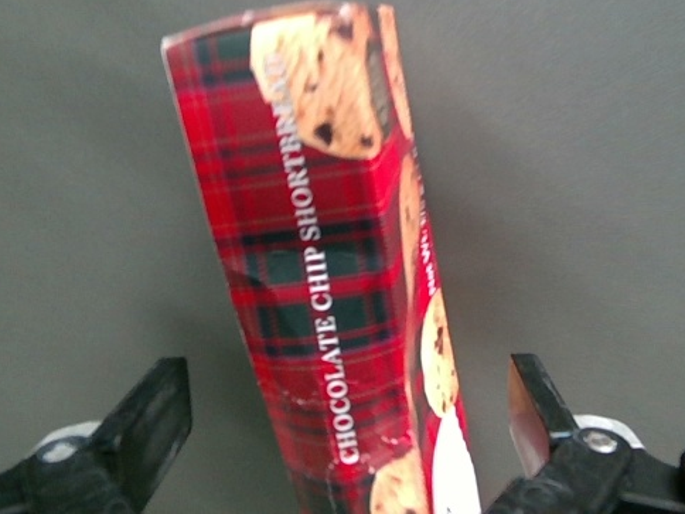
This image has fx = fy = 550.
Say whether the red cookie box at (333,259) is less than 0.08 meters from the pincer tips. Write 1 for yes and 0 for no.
1
